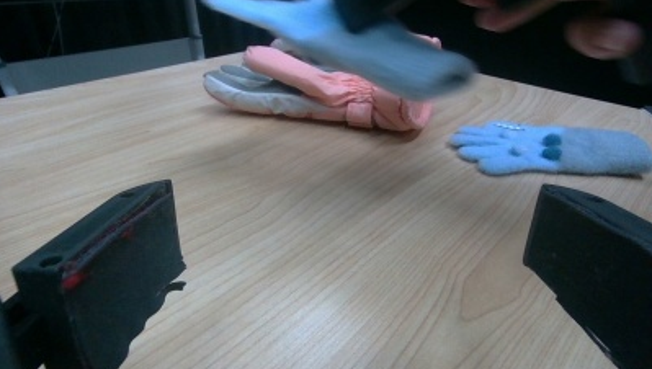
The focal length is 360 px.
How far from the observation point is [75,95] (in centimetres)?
38.0

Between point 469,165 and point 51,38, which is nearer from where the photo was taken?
point 469,165

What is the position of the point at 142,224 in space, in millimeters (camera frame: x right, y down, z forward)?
(-35, 8, 68)

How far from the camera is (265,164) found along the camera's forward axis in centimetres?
26.2

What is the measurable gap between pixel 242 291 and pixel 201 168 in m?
0.121

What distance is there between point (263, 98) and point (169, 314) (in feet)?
0.701

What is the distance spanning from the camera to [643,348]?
0.211 feet

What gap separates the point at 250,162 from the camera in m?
0.263

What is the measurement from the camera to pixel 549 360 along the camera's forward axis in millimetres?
139

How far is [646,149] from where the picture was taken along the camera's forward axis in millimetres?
260

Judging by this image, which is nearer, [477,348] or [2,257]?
[477,348]

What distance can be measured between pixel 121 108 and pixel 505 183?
0.352 m

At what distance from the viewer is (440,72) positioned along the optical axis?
17.2 cm

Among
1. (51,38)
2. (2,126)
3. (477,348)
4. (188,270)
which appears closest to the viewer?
(477,348)

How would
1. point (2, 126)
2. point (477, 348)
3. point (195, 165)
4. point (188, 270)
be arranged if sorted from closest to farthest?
1. point (477, 348)
2. point (188, 270)
3. point (195, 165)
4. point (2, 126)

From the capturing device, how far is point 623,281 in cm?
6.6

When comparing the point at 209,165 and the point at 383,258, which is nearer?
the point at 383,258

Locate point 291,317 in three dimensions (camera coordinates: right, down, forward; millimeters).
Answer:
(-15, 57, 152)

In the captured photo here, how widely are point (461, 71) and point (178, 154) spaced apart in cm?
20.7

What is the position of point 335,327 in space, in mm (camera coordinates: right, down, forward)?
(4, 60, 149)

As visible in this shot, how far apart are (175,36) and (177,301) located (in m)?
1.874

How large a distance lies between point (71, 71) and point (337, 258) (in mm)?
1754

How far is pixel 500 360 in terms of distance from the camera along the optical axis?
0.139 metres
